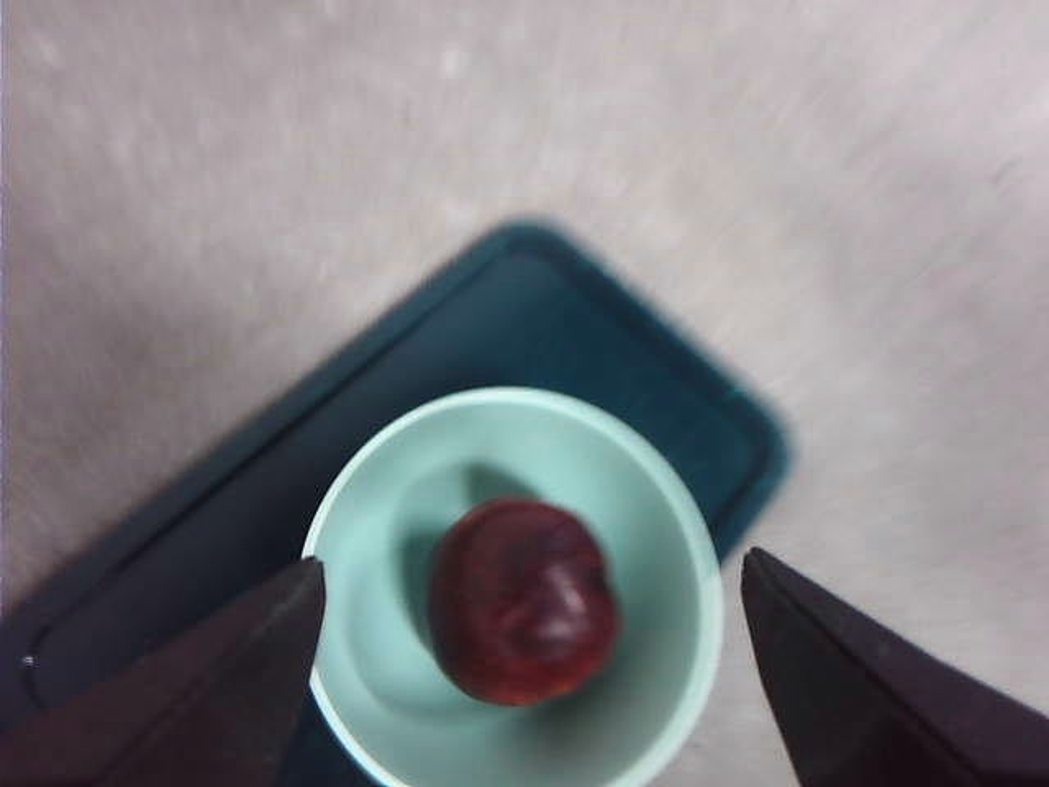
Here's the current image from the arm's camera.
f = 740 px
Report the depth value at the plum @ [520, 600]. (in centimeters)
That's 21.3cm.
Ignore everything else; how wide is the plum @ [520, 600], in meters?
Close to 0.056m.
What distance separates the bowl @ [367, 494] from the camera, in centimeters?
About 23.6cm from the camera.
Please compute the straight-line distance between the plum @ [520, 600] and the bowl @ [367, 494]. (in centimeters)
It comes to 6.1cm.
